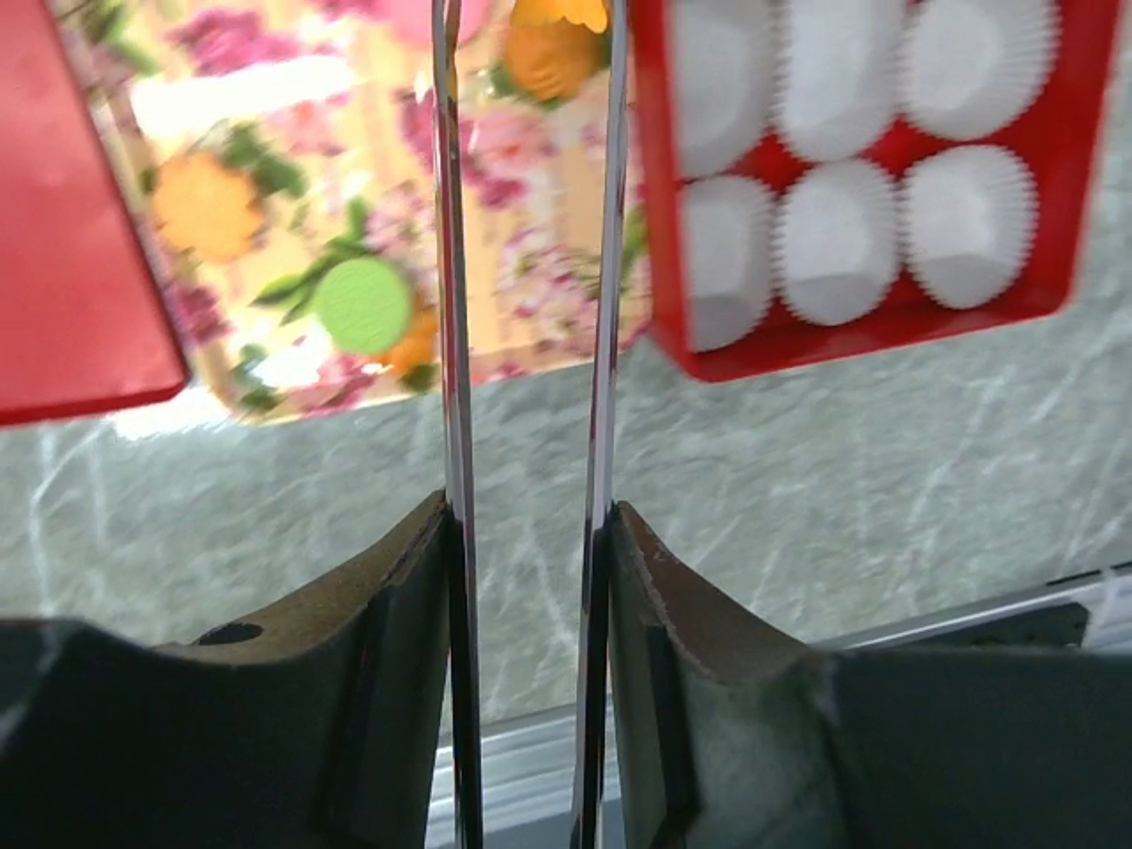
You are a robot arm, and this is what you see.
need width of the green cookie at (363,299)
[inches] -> 1.7 in.
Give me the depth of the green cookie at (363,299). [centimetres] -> 31.1 cm.
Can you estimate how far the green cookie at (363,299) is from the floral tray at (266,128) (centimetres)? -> 8.1 cm.
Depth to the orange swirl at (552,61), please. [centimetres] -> 29.1 cm.
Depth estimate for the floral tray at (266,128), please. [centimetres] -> 29.1 cm.
